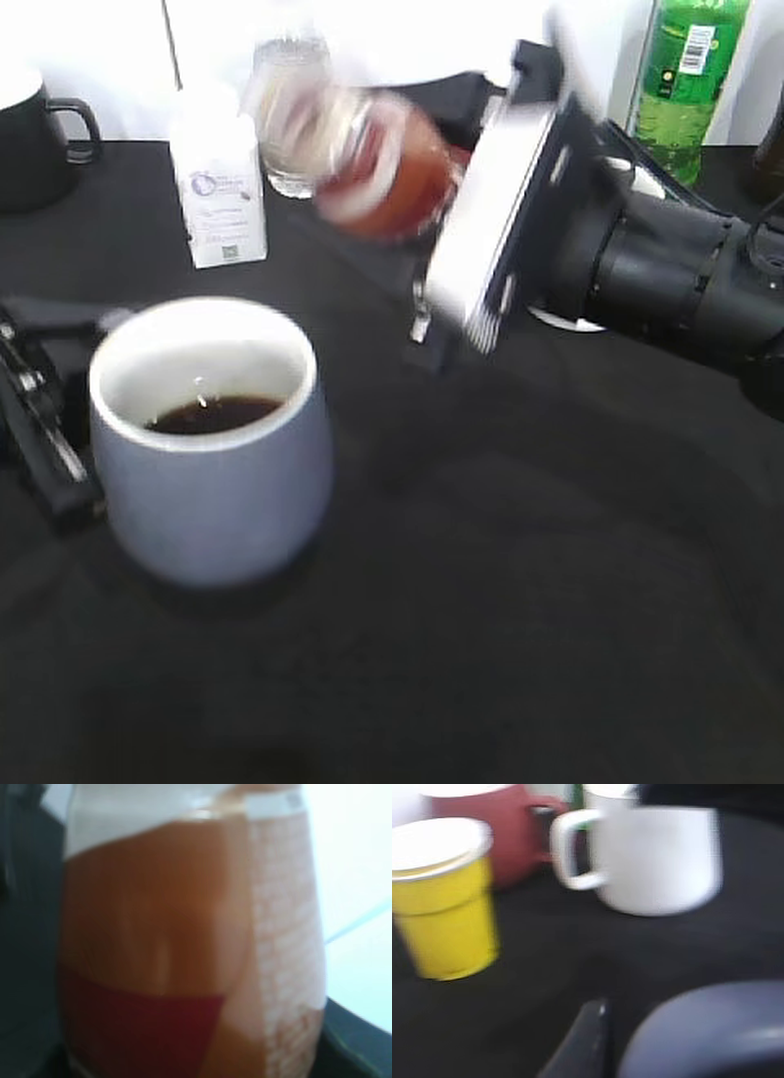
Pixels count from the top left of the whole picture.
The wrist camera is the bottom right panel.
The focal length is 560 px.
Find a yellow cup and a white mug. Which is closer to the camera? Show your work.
Yellow cup: pixel (445, 901), depth ≈ 32.0 cm
White mug: pixel (649, 856), depth ≈ 35.6 cm
Depths: 32.0 < 35.6
Closer to the camera: yellow cup
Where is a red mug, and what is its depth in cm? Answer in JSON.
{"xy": [495, 822], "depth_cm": 42.1}
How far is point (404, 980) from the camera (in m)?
0.349
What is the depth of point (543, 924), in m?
0.387
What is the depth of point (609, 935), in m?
0.363
